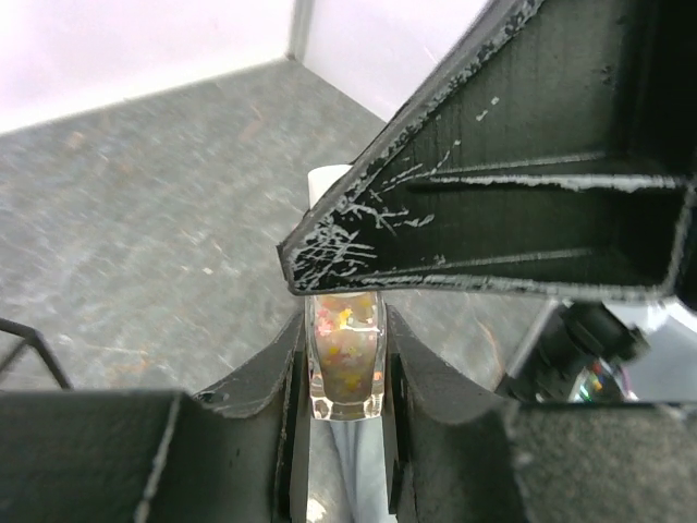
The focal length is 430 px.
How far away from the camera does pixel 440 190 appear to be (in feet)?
0.279

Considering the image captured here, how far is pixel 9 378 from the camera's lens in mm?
393

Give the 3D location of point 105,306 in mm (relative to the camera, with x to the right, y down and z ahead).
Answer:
(-272, 48, 461)

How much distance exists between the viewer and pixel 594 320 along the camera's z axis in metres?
0.459

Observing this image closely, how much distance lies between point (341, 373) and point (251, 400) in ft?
0.108

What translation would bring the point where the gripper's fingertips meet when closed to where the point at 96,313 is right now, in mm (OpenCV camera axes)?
(-275, 35, 304)

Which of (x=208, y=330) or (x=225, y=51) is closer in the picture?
(x=208, y=330)

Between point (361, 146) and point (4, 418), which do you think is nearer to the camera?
point (4, 418)

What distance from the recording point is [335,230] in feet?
0.292

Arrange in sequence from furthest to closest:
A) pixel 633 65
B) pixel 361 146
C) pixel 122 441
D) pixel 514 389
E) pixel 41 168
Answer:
pixel 361 146 > pixel 41 168 > pixel 514 389 > pixel 633 65 > pixel 122 441

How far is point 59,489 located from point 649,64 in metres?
0.096

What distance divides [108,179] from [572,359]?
642 mm

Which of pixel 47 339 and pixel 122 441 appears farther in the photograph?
pixel 47 339

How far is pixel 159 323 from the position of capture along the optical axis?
465 millimetres

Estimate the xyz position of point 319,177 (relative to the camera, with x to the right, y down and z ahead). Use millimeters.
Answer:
(-8, -21, 103)

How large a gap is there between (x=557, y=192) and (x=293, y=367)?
0.071 metres

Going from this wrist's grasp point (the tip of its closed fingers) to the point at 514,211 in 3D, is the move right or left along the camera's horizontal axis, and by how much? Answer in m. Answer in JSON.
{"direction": "right", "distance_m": 0.034}

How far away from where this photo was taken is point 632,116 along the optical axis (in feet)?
0.251

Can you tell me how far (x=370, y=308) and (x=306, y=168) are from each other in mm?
618

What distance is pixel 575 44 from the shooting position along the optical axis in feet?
0.237

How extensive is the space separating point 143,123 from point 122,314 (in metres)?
0.349

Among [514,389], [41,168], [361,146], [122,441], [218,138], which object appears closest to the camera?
[122,441]

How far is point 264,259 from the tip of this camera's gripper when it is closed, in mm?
425

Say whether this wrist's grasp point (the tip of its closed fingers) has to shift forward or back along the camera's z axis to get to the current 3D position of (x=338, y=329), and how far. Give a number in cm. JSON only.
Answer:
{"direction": "back", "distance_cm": 4.5}

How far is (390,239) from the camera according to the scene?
0.090 meters

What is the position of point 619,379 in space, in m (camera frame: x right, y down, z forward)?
(0.348, 0.154, 0.555)

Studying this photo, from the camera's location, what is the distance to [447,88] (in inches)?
3.01
